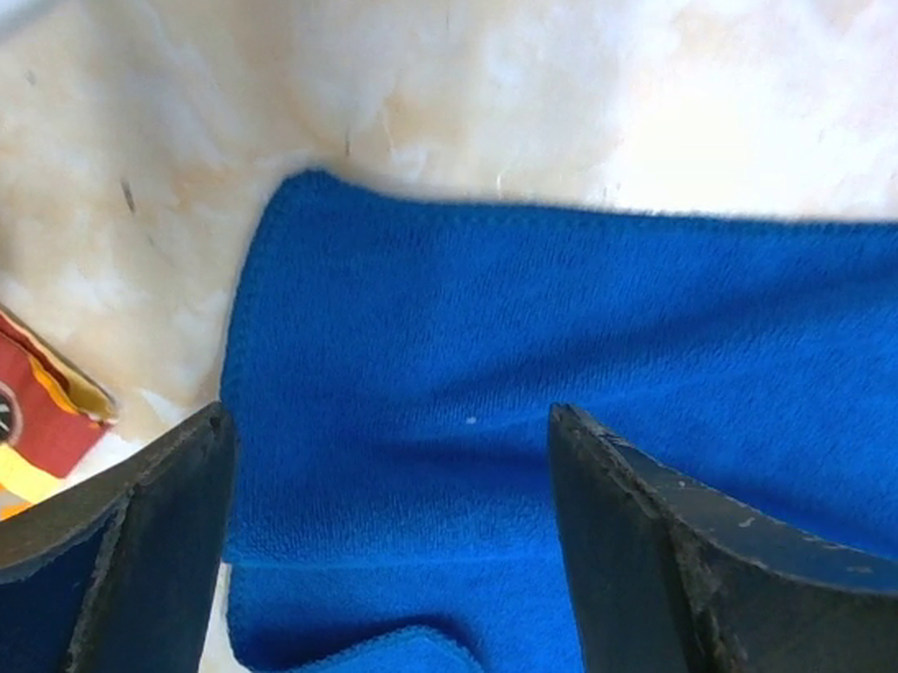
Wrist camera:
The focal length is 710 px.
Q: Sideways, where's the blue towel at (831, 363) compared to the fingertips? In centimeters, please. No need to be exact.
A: Approximately 12 centimeters to the right.
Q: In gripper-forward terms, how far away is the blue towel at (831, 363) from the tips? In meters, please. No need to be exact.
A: Roughly 0.04 meters ahead of the tips.
